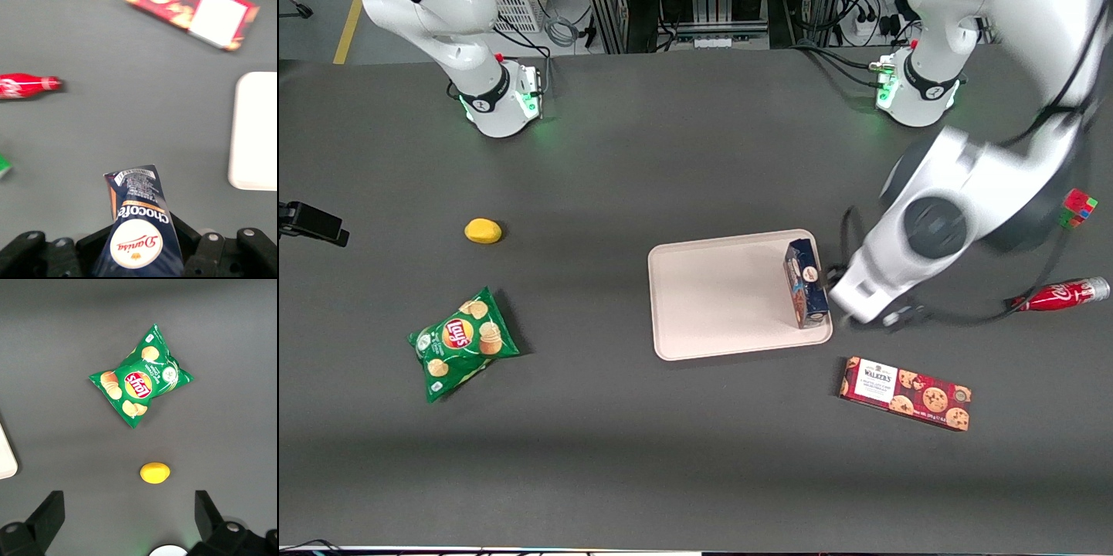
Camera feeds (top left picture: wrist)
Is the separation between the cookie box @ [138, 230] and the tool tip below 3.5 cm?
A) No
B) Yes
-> A) No
